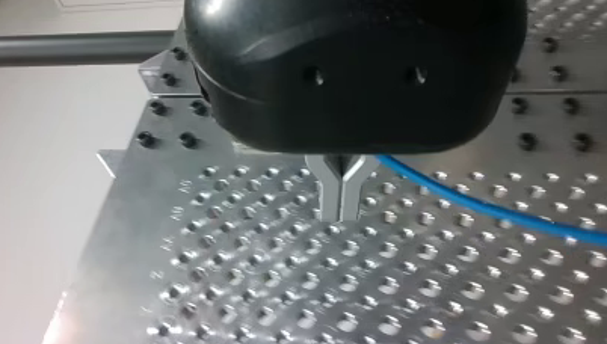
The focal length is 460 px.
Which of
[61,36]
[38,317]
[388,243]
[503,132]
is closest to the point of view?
[388,243]

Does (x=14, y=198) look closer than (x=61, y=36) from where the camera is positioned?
No

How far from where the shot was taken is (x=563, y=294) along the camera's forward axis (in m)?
0.215

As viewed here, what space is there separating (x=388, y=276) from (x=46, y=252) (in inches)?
45.39

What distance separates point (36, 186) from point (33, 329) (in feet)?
1.326

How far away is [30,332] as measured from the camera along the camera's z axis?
3.429ft

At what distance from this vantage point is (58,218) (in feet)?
3.933

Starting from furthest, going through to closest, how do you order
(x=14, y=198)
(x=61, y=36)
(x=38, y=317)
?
(x=14, y=198), (x=38, y=317), (x=61, y=36)

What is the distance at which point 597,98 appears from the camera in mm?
289

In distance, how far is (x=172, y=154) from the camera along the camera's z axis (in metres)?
0.301

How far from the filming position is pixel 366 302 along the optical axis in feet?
0.735

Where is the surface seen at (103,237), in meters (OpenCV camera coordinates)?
(-0.116, 0.038, 0.267)

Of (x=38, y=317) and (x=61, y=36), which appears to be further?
(x=38, y=317)

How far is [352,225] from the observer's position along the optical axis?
0.252 m

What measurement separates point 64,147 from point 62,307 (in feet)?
4.063

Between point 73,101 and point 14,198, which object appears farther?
point 73,101

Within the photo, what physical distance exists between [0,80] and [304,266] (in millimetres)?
1699

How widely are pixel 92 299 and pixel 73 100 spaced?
1381 mm

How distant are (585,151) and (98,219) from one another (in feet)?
0.943

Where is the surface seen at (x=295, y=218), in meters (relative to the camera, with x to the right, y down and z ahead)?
(-0.005, 0.026, 0.260)

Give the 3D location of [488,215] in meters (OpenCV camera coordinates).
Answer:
(0.100, 0.023, 0.247)

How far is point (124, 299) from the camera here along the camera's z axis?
0.241 metres

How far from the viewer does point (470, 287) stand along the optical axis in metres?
0.223
